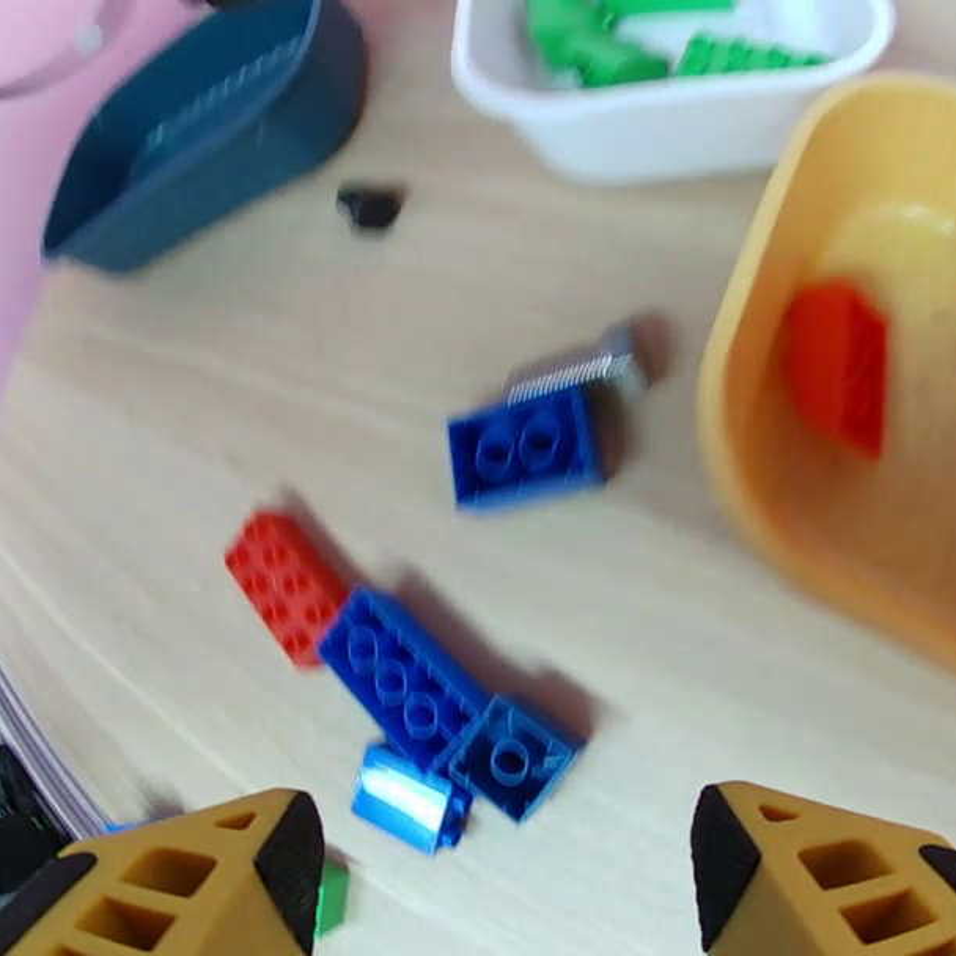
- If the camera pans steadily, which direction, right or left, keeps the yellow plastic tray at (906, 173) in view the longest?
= right
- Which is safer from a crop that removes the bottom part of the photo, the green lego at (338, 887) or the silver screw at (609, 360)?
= the silver screw
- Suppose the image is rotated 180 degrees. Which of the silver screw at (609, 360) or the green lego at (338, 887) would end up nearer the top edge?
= the green lego
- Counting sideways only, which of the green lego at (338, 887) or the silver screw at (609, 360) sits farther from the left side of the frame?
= the silver screw
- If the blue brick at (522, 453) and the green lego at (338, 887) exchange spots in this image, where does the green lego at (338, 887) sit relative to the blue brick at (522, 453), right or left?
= right
